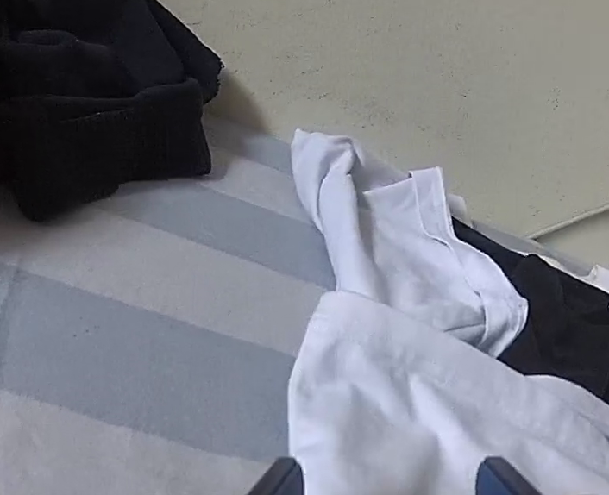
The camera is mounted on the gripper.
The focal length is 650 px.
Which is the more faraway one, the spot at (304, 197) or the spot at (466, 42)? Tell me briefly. The spot at (466, 42) is further away.
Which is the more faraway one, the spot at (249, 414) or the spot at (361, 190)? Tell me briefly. The spot at (361, 190) is further away.
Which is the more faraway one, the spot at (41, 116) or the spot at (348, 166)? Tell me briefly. The spot at (348, 166) is further away.
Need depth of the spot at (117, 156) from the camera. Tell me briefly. Somewhere near 31.7 centimeters.
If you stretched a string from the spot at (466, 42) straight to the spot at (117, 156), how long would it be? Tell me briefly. Best guess: 26.5 centimeters.
